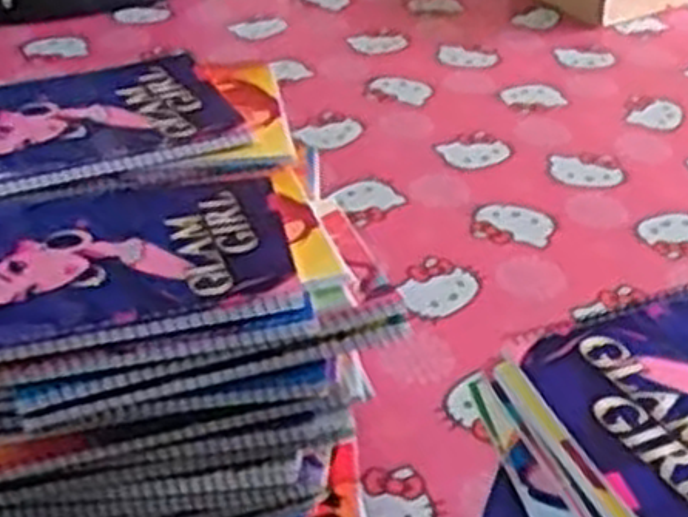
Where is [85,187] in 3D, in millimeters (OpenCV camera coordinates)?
(-157, -45, 707)

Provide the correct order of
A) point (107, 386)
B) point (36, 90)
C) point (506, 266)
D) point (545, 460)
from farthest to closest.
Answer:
point (506, 266) > point (36, 90) > point (107, 386) > point (545, 460)

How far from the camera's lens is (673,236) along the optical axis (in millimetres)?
1065

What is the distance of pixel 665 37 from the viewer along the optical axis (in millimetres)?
1478

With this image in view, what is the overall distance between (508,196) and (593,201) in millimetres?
87

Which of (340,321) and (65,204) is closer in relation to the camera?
(340,321)

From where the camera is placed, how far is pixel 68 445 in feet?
1.95

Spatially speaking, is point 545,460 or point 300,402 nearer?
point 545,460

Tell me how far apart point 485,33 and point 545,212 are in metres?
0.43

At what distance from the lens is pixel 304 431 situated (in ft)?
2.02

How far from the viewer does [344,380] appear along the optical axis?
617 millimetres

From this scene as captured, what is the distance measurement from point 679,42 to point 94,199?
1.01 metres

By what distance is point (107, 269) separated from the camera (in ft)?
2.03

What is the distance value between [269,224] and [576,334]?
0.635 feet

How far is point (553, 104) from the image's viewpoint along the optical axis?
1.30 metres

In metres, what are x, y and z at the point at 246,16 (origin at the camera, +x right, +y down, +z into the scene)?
(-0.131, -0.325, 1.500)

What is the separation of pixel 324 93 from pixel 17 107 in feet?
1.96

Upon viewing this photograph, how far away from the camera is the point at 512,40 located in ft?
4.72

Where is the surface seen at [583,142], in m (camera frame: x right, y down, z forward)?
(0.265, -0.127, 1.210)

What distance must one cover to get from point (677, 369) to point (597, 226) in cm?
55.7

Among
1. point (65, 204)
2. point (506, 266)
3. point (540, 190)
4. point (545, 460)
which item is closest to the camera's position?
point (545, 460)

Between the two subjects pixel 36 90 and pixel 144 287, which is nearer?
pixel 144 287

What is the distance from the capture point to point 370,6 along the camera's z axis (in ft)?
5.10
